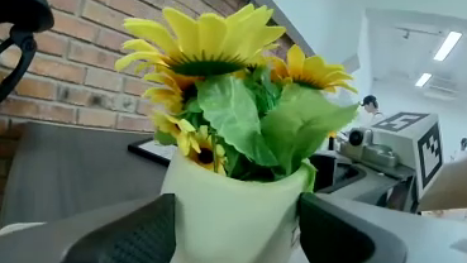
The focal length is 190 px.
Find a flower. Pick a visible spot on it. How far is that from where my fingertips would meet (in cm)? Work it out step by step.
Where the fingertips would meet: pixel (249, 194), depth ≈ 11.0 cm
Flower: pixel (211, 46), depth ≈ 8.0 cm
Ahead = object depth - fingertip depth = 8.0 - 11.0 = -3.0 cm
Right of the fingertips ≈ -1.9 cm
Down from the fingertips ≈ -8.0 cm
Total distance = sqrt(ahead^2 + right^2 + down^2) = sqrt((-3.0)^2 + (-1.9)^2 + (-8.0)^2) = 8.8 cm
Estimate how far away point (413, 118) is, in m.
0.166
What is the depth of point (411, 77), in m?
3.936
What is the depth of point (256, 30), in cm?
8.4
